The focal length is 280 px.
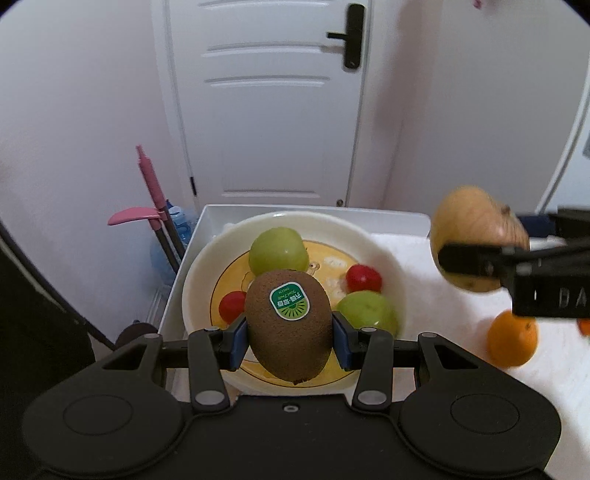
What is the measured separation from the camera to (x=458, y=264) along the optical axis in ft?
0.43

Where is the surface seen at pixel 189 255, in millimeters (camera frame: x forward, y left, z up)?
(253, 98, 0)

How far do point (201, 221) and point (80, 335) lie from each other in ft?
1.26

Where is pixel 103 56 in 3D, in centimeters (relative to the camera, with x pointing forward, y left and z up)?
(50.0, 55.7, 58.9)

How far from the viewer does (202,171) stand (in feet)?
4.03

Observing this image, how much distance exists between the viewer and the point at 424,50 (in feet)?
2.28

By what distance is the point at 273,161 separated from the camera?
1.20 m

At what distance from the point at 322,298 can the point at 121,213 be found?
0.43 meters

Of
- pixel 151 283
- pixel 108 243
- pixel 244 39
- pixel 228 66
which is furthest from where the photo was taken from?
pixel 151 283

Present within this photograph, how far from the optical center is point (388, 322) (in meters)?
0.20

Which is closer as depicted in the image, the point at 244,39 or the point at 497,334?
the point at 497,334

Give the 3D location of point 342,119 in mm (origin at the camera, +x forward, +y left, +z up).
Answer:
(1030, -210, 563)

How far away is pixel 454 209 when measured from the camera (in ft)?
0.46

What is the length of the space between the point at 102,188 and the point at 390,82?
1.10m

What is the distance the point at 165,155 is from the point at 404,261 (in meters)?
1.11

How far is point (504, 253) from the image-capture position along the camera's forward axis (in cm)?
9.5

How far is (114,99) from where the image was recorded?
628mm

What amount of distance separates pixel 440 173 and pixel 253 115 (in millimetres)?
757

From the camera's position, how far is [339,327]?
4.76 inches

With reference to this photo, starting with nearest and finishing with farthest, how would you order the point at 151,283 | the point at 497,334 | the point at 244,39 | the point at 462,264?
the point at 462,264 → the point at 497,334 → the point at 244,39 → the point at 151,283

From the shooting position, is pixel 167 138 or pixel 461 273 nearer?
pixel 461 273

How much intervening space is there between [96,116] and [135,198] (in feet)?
1.18

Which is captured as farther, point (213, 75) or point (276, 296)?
point (213, 75)
